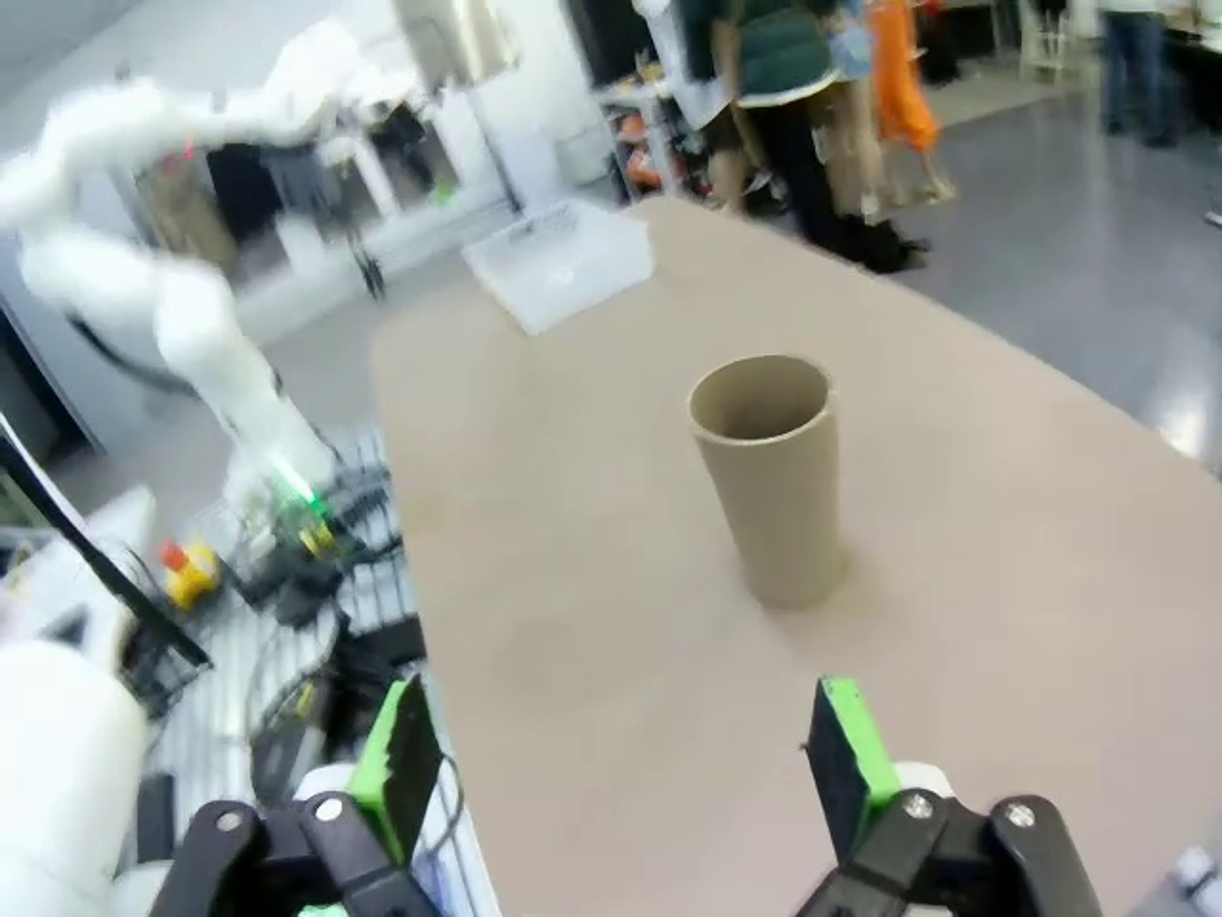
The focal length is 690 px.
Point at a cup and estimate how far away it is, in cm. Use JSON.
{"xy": [770, 480], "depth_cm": 37.3}
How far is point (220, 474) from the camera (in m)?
2.722
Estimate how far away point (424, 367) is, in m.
0.902
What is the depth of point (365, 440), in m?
1.063
